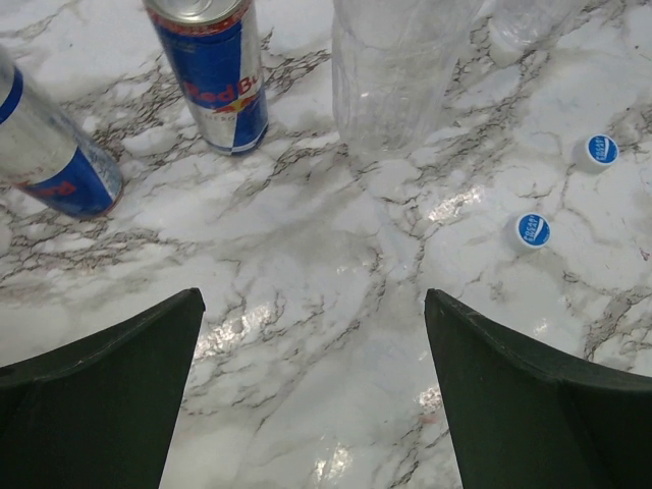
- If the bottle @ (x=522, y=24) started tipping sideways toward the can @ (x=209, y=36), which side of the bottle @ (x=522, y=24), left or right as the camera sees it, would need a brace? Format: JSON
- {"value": "left"}
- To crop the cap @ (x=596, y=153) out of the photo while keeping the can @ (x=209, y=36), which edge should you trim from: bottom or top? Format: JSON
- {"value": "bottom"}
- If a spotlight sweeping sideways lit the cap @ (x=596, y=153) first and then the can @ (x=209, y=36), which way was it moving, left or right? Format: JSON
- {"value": "left"}
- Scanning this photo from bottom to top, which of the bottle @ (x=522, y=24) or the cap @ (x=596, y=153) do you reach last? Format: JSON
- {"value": "the bottle"}
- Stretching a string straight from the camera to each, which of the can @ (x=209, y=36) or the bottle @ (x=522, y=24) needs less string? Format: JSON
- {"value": "the can"}
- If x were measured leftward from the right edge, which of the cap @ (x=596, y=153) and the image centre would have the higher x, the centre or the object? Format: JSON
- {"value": "the centre"}
